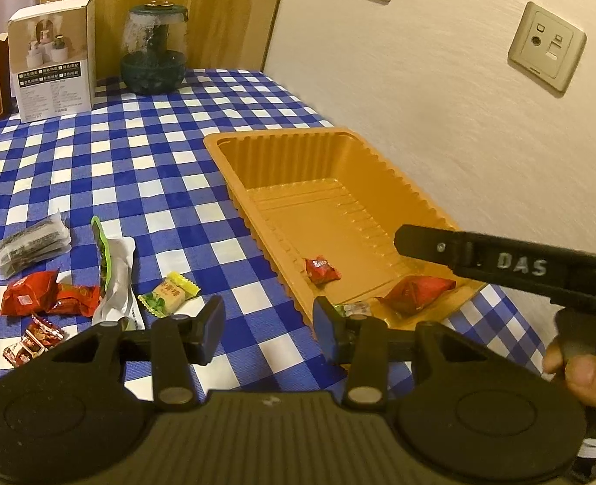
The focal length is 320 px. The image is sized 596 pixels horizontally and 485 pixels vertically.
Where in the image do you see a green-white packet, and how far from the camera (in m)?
(114, 271), 0.230 m

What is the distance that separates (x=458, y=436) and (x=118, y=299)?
0.24m

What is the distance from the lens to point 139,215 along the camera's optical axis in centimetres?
30.7

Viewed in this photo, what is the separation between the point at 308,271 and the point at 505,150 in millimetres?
289

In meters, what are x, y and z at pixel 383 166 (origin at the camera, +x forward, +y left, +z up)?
(0.385, -0.107, 0.092)

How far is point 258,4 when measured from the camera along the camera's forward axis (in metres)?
0.57

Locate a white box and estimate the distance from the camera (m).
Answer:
(54, 54), 0.317 m

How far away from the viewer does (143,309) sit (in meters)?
0.24

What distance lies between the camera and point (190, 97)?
0.52 metres

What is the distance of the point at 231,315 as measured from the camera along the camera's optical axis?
0.26 metres

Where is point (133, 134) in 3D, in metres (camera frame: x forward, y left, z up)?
(0.404, 0.236, 0.155)

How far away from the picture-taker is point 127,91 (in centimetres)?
48.8

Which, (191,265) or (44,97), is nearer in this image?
(191,265)

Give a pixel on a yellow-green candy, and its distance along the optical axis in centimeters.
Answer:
(169,295), 24.5 centimeters

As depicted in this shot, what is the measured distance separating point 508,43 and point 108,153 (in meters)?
0.54

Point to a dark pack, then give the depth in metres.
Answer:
[32,247], 0.221 metres

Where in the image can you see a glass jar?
(153, 54)

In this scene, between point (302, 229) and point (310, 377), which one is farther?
point (302, 229)

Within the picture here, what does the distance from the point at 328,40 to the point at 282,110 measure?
167 mm

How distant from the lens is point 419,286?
0.908 feet

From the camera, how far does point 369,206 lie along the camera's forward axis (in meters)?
0.41

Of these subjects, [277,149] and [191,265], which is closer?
[191,265]

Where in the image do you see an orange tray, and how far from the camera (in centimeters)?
(366,158), 40.3 centimeters
